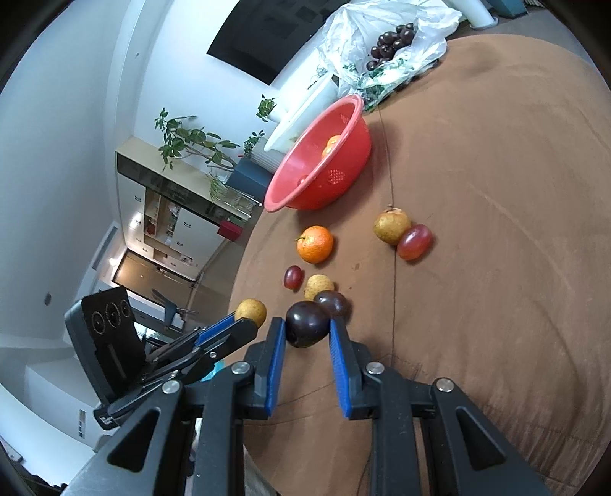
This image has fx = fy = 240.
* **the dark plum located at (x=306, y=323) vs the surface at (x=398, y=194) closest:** The dark plum located at (x=306, y=323)
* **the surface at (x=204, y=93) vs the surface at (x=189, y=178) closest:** The surface at (x=204, y=93)
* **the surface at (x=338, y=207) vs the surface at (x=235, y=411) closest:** The surface at (x=235, y=411)
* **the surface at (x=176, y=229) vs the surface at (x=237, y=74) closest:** The surface at (x=237, y=74)
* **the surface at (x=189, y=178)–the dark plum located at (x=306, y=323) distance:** 3.32 meters
